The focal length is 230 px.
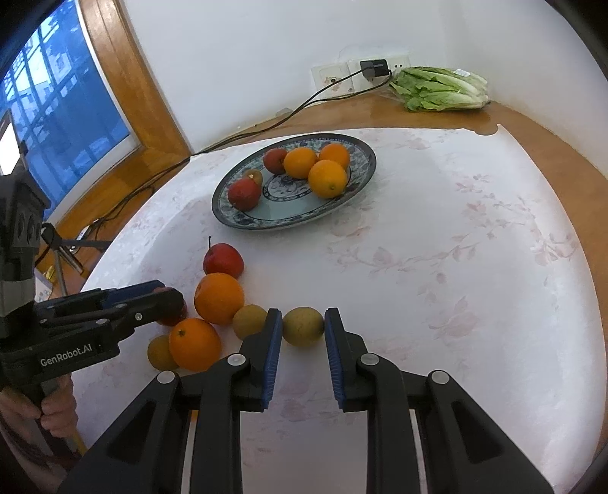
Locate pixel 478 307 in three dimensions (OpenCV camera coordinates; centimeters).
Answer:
(10.6, 3.2, 11.1)

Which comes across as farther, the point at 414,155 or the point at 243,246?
the point at 414,155

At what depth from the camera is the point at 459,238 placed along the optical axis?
14.5cm

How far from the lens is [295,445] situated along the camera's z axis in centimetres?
9.4

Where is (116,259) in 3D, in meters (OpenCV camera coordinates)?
(-0.281, 0.005, 0.265)

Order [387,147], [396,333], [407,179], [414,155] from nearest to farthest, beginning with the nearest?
[396,333] < [407,179] < [414,155] < [387,147]

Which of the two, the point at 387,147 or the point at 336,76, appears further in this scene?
the point at 336,76

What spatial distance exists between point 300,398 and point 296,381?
1.1cm

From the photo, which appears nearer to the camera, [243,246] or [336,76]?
[243,246]

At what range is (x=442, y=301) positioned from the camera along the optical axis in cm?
12.3

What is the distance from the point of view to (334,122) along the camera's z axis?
0.361 m

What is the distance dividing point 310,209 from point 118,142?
2.153 ft

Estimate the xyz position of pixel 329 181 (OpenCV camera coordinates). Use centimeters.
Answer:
(2.0, -6.1, 18.3)

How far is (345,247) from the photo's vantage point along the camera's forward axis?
17.1 cm

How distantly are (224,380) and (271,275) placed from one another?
11.2 cm

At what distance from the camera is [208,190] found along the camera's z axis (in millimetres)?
299

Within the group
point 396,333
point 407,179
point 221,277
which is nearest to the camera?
point 396,333

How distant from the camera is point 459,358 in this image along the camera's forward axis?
0.325 ft

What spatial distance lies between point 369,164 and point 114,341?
240mm

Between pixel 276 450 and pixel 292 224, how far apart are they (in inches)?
5.98

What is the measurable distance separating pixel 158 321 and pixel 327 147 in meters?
0.216

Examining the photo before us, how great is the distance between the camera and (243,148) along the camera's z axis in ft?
1.272

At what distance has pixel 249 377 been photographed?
2.86 inches
